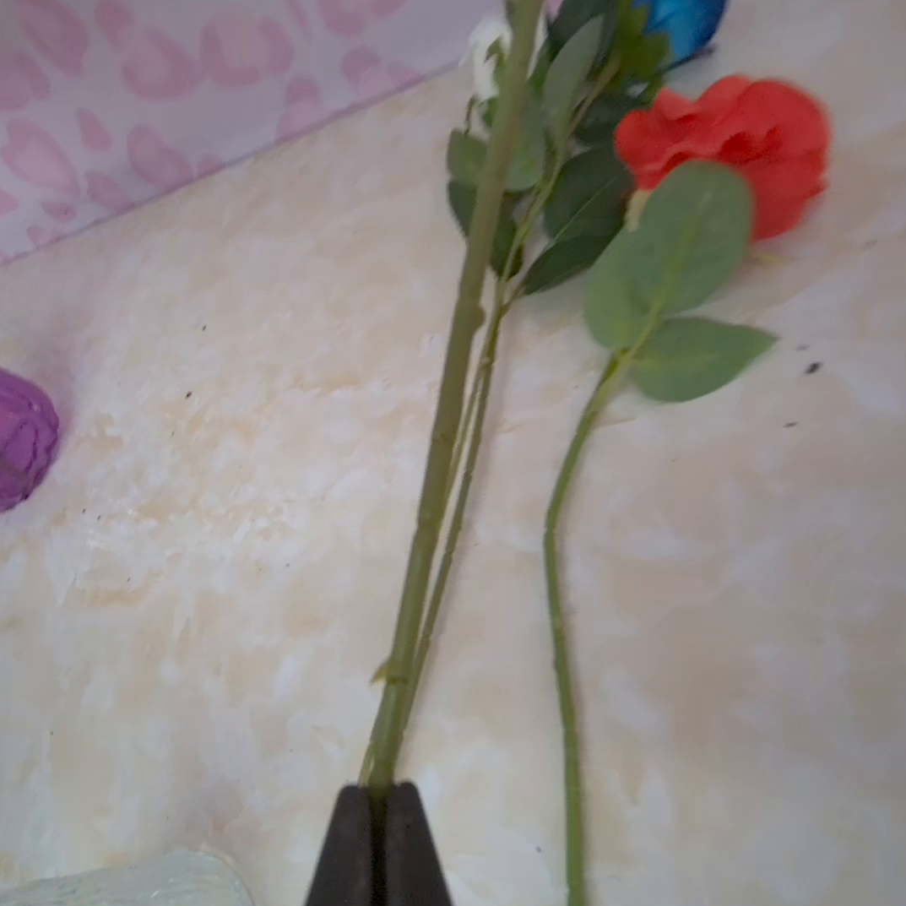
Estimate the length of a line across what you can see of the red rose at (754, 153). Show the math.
True span ≈ 7.2 cm
Endpoints: (650, 107), (824, 185)
Span in pixels = sqrt((824 - 650)^2 + (185 - 107)^2) = 191 px
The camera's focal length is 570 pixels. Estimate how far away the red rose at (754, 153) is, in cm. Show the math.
Depth = focal length * true span / span in pixels = 570 * 7.2 / 191 = 21.5 cm
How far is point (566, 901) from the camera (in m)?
0.190
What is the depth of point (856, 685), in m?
0.177
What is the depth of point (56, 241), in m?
0.594
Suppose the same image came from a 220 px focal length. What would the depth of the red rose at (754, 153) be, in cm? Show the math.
Depth = focal length * true span / span in pixels = 220 * 7.2 / 191 = 8.3 cm
